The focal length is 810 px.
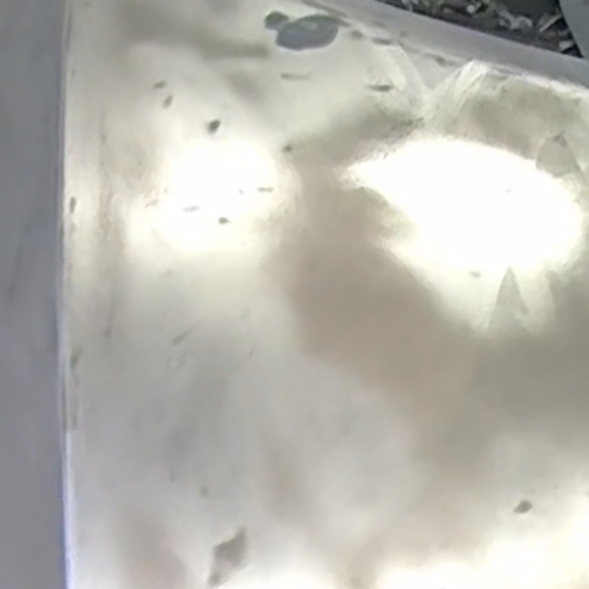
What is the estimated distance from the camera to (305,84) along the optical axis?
0.494 m

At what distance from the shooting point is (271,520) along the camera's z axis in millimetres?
380

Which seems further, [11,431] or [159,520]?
[11,431]

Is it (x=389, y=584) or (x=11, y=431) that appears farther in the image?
(x=11, y=431)

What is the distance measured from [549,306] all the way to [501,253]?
3.8 centimetres

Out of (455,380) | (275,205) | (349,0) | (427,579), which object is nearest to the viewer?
(427,579)

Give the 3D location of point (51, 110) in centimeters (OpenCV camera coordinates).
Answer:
(-15.4, -11.9, 52.2)

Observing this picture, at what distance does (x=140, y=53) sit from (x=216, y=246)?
0.507 feet

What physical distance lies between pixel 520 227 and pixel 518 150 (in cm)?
5.2

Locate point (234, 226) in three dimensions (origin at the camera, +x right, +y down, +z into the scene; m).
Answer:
(-0.032, -0.038, 0.449)

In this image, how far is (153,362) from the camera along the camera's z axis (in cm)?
41.8

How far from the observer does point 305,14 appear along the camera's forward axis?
0.520m

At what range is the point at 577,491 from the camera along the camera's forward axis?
0.372m

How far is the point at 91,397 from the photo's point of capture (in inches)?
16.28

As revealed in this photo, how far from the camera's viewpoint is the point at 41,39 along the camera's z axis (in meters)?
0.568

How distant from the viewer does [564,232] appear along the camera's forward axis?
1.415 ft

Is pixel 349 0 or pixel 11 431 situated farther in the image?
pixel 349 0

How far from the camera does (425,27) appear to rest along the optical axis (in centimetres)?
50.6

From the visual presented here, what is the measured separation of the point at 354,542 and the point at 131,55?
32.6cm

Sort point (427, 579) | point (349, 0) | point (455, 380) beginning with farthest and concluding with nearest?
point (349, 0) > point (455, 380) > point (427, 579)

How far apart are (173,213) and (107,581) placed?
0.622 ft

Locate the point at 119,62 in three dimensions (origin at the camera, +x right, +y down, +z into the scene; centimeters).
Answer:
(-11.0, -14.8, 51.3)

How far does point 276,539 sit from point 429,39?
0.311m
